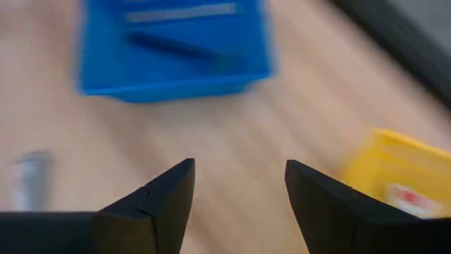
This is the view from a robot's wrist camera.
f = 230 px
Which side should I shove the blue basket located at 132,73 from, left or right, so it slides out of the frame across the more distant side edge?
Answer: left
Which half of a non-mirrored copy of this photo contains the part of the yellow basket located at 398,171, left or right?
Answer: right
